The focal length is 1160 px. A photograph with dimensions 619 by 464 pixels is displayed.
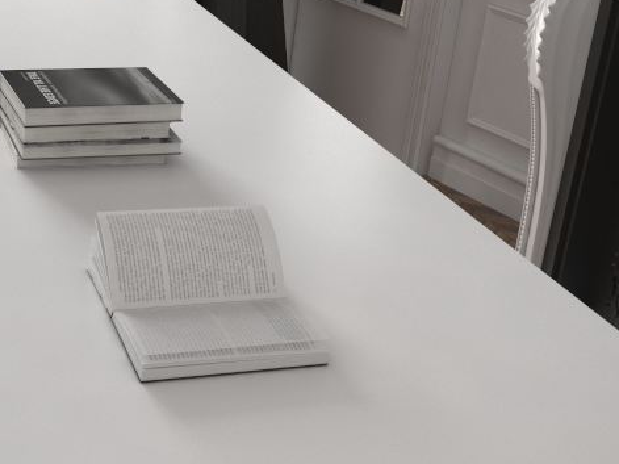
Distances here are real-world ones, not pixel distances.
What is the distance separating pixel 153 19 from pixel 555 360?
1.58 m

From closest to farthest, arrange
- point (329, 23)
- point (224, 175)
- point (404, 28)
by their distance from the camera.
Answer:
point (224, 175)
point (404, 28)
point (329, 23)

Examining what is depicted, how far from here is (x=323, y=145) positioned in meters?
2.06

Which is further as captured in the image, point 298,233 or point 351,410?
point 298,233

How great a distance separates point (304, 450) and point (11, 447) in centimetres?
29

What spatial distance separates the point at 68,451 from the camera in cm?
114

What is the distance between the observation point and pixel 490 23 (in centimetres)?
382

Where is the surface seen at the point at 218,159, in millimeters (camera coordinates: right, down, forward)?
(-151, -121, 1926)

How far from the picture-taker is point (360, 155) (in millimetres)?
2029

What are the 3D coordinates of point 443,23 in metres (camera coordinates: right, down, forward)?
(0.45, -0.70, 3.89)

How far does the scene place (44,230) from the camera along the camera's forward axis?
1.59 m

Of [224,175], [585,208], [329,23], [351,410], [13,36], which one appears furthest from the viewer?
[329,23]

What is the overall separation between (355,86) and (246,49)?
1.75m

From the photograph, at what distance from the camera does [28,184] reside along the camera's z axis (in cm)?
173

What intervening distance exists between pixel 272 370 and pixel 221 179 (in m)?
0.57

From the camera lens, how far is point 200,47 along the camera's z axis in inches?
99.9

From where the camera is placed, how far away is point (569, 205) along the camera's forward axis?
3.15m

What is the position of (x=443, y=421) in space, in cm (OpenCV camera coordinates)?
(15, 21, 129)

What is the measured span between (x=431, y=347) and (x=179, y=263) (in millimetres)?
325

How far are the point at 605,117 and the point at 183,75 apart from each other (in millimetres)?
1240

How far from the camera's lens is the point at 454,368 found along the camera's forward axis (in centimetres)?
139

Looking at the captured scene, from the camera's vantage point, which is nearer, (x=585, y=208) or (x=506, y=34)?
(x=585, y=208)
